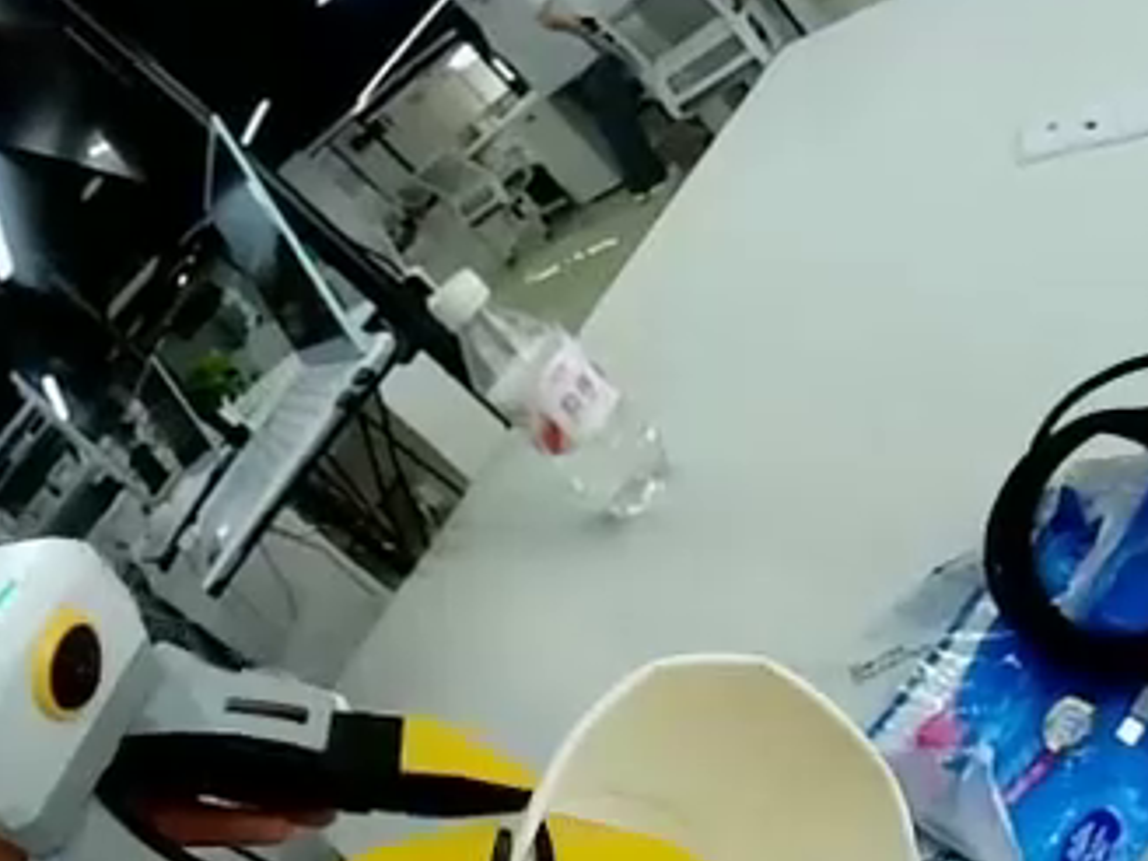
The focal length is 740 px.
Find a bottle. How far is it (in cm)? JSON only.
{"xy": [530, 369], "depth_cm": 39.5}
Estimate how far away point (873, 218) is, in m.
0.467
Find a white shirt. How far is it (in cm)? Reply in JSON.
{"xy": [547, 57], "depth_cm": 339.6}
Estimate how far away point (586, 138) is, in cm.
379.2
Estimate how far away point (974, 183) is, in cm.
39.6
